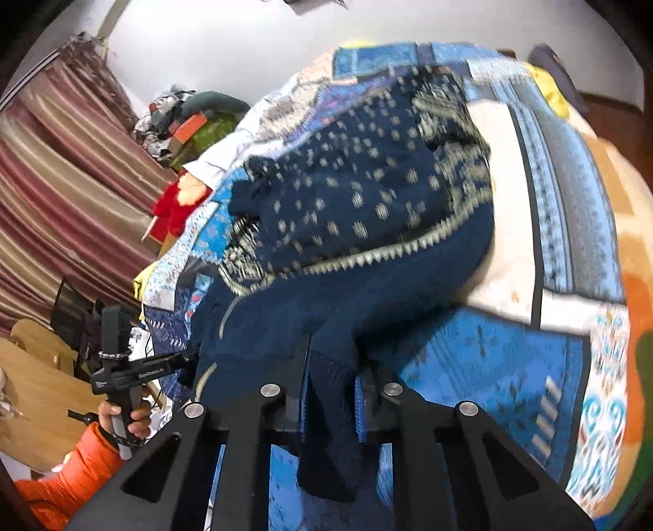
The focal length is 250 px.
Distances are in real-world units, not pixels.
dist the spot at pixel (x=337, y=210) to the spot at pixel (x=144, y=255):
180.9 cm
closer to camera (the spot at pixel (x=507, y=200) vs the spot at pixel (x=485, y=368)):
The spot at pixel (x=485, y=368)
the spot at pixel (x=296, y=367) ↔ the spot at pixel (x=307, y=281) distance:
13.4 cm
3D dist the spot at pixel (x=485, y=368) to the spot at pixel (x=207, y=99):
190.0 cm
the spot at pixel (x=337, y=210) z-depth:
20.9 cm
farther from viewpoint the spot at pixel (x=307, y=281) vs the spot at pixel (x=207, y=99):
The spot at pixel (x=207, y=99)
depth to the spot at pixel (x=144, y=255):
143.7 cm
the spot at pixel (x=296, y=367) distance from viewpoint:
9.2 cm
